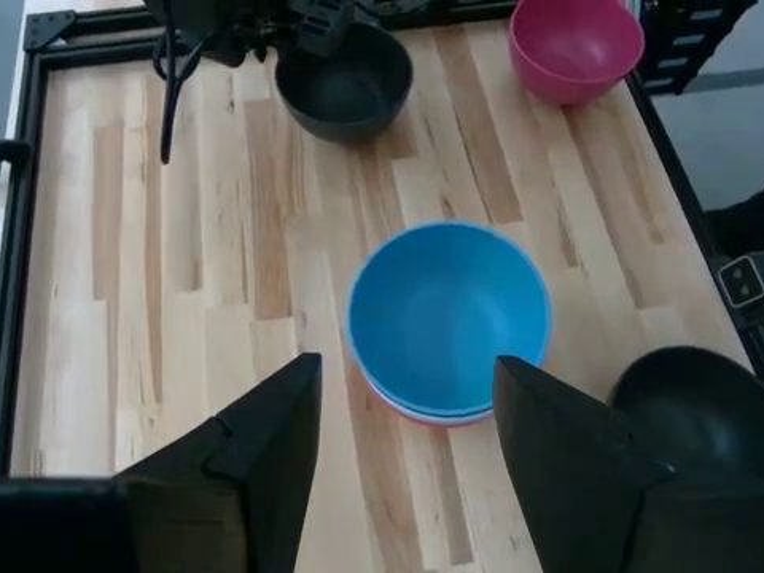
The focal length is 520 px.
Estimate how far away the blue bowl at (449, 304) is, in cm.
39.7
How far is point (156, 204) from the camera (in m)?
0.584
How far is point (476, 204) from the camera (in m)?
0.586
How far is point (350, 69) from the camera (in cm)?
61.6
